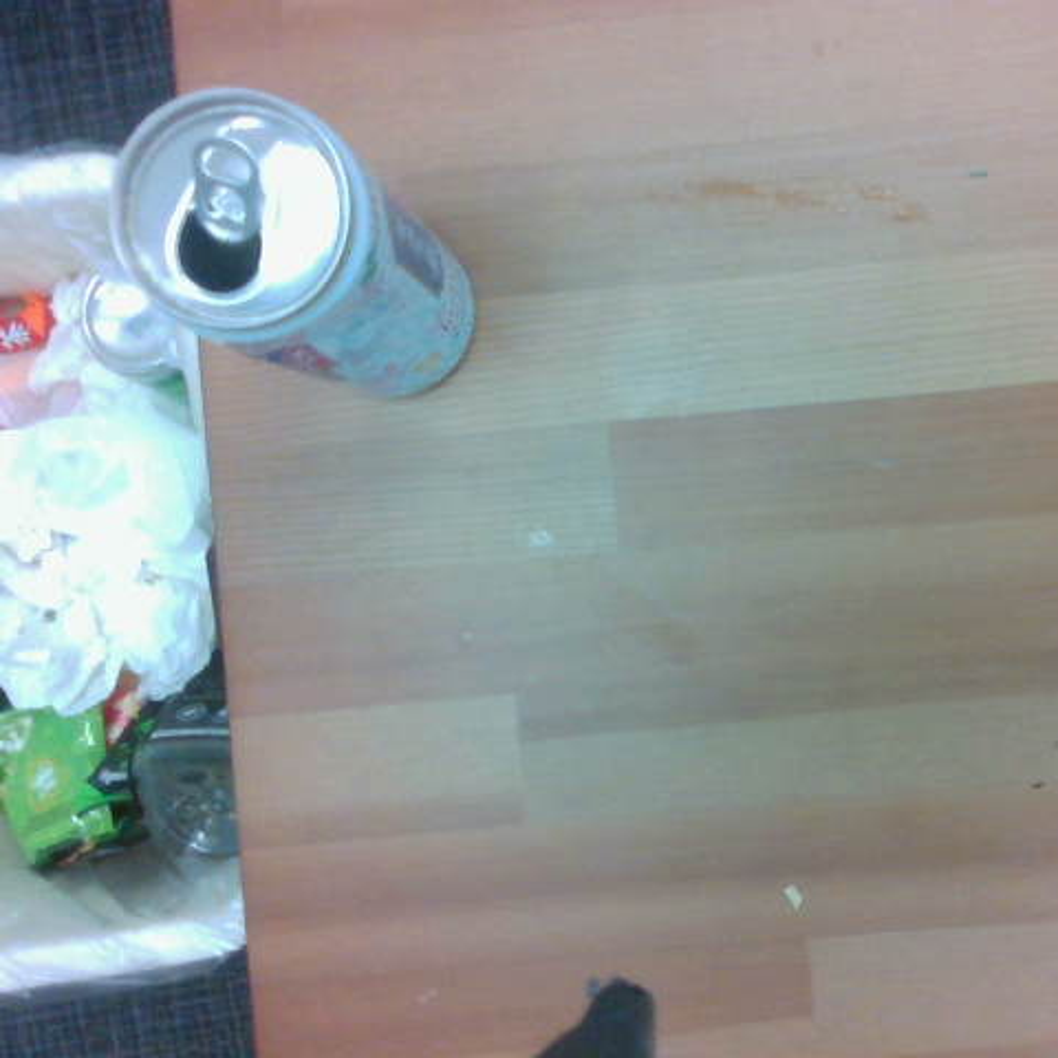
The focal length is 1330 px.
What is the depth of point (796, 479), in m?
0.439
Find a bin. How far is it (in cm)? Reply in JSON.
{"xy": [113, 962], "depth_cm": 50.1}
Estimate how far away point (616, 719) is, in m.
0.438
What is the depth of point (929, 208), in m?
0.439
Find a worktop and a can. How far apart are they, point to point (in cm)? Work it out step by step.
Worktop: pixel (882, 620), depth ≈ 43.7 cm
Can: pixel (283, 239), depth ≈ 29.9 cm
Offset across the image ≈ 17.9 cm
Depth offset = 43.7 - 29.9 = 13.8 cm
Total distance = √(offset across the image² + depth offset²) = √(17.9² + 13.8²) = 22.6 cm
